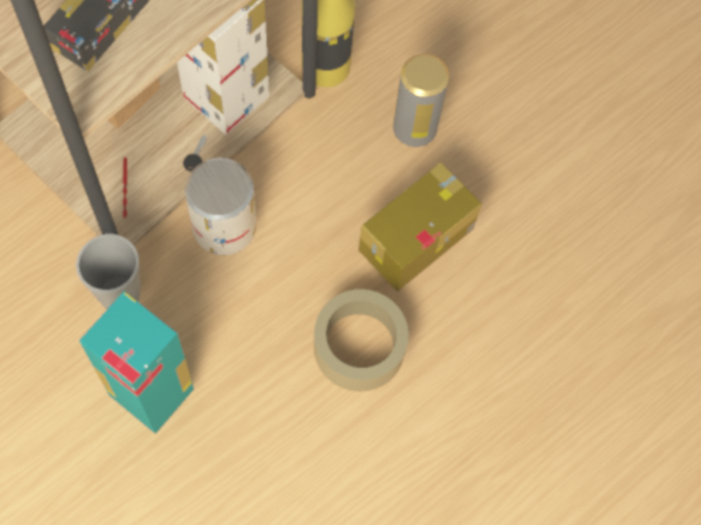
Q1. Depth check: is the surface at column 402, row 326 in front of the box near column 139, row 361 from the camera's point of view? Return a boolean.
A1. False

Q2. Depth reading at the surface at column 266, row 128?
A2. About 145 centimeters

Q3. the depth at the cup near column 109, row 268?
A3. About 136 centimeters

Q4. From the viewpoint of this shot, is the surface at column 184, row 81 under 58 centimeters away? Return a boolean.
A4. False

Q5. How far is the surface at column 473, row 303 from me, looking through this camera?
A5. About 139 centimeters

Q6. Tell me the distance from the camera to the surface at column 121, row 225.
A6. About 140 centimeters

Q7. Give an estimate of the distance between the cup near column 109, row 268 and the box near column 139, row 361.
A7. About 25 centimeters

